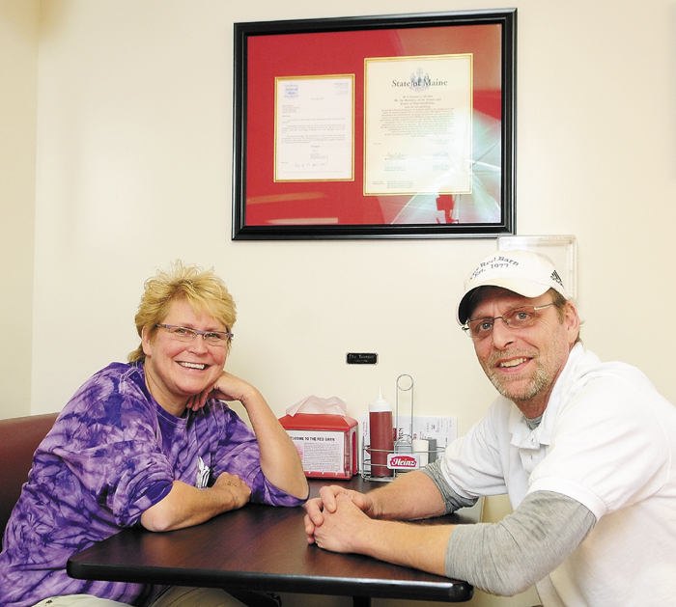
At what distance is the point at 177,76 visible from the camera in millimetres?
2271

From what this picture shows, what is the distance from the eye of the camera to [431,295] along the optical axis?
6.95 ft

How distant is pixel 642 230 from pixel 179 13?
1.73 metres

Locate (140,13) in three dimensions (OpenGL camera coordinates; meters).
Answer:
(-0.70, 1.03, -2.29)

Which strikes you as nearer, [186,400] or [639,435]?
[639,435]

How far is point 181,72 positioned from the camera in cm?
227

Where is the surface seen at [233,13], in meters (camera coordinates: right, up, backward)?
(-0.37, 1.01, -2.24)

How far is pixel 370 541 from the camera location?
3.77 ft

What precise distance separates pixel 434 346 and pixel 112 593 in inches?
46.6

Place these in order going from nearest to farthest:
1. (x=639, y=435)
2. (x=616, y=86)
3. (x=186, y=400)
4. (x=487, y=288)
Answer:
(x=639, y=435), (x=487, y=288), (x=186, y=400), (x=616, y=86)

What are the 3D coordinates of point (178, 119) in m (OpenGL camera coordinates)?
(-0.56, 0.65, -2.27)

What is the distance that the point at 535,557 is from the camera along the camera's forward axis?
1008 millimetres

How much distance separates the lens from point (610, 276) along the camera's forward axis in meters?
2.02

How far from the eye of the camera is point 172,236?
226 centimetres

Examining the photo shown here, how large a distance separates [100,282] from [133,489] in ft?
3.80

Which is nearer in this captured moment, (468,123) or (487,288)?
(487,288)

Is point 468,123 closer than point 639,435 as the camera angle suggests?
No

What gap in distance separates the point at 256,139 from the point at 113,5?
0.74 meters

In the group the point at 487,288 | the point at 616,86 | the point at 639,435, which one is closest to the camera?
the point at 639,435

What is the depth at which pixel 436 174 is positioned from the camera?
2.11 metres

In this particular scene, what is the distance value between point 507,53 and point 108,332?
5.42 feet

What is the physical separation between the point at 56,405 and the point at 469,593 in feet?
5.82

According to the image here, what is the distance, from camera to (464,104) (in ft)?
6.89
